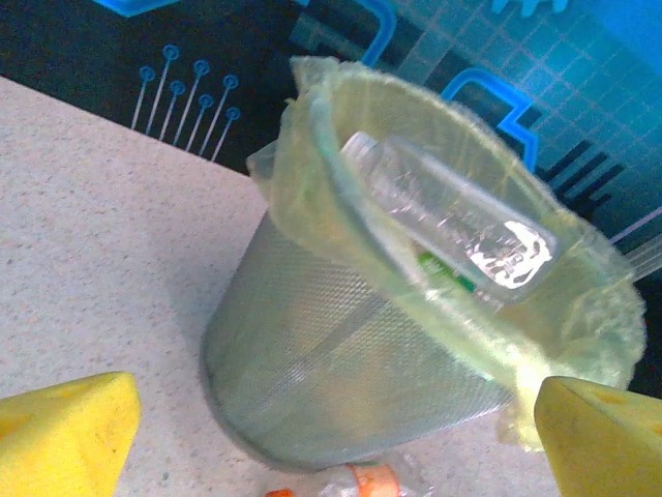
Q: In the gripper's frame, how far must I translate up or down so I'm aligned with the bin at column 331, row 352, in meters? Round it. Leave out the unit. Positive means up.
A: -0.09
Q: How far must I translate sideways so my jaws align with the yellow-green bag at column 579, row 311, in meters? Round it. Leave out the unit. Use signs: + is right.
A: 0.18
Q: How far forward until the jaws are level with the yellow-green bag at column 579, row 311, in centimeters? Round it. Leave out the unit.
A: 17
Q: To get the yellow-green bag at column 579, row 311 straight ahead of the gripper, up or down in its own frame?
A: down
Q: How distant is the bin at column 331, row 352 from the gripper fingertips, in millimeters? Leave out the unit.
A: 151
